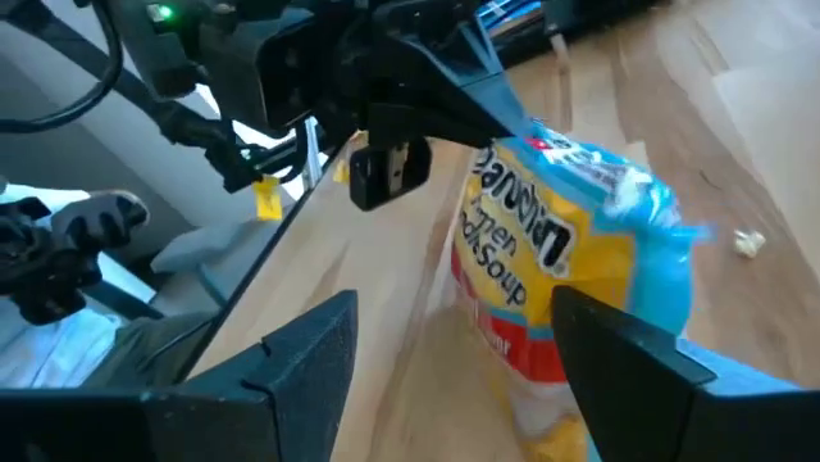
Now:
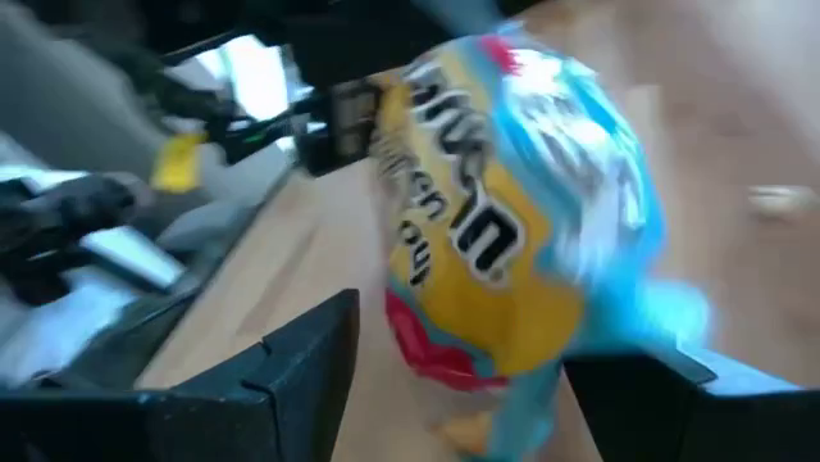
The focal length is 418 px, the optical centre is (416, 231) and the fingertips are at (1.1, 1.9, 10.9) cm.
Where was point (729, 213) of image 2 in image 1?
[716, 251]
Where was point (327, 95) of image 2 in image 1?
[384, 147]
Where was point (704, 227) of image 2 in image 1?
[695, 262]
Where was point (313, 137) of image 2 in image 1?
[371, 179]
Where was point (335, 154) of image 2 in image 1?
[386, 192]
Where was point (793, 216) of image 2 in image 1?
[756, 255]
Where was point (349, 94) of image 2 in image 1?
[398, 147]
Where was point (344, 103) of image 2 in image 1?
[394, 153]
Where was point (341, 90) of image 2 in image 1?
[395, 145]
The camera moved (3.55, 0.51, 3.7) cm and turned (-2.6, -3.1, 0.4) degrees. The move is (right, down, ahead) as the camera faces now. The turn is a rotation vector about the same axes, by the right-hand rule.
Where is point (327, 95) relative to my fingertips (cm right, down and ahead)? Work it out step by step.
In image 1: (384, 147)
Lens distortion: small
With the camera's turn undone = (384, 147) rotated by (2.6, 3.1, -0.4) degrees = (406, 127)
Disparity in x = 406 - 327 = 79 px
Pixels from centre = 406 - 416 = -10 px
Depth = (focal length · move right - pixels from centre · move ahead) / disparity = (418 · 3.55 - (-10) · 3.7) / 79 = (1483.9 - (-37)) / 79 = 1520.9 / 79 = 19.3 cm
Right of the camera = (x - centre x) · depth / focal length = (327 - 416) · 19.3 / 418 = -4.1 cm
Down from the camera = (y - centre y) · depth / focal length = (95 - 231) · 19.3 / 418 = -6.3 cm
From the fingertips = (right, down, depth) - fingertips = (-4.1, -6.3, 19.3) - (1.1, 1.9, 10.9) = (-5.2, -8.2, 8.4) cm
Between the fingers? no
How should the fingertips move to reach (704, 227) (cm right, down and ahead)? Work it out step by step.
In image 1: (695, 262)
Lens distortion: small
With the camera's turn undone = (695, 262) rotated by (2.6, 3.1, -0.4) degrees = (728, 242)
Disparity in x = 728 - 704 = 24 px
Pixels from centre = 728 - 416 = 312 px
Depth = (focal length · move right - pixels from centre · move ahead) / disparity = (418 · 3.55 - 312 · 3.7) / 24 = (1483.9 - 1154.4) / 24 = 329.5 / 24 = 13.7 cm
Right of the camera = (x - centre x) · depth / focal length = (704 - 416) · 13.7 / 418 = 9.4 cm
Down from the camera = (y - centre y) · depth / focal length = (227 - 231) · 13.7 / 418 = -0.1 cm
From the fingertips = (right, down, depth) - fingertips = (9.4, -0.1, 13.7) - (1.1, 1.9, 10.9) = (8.3, -2.0, 2.8) cm
Between the fingers? no
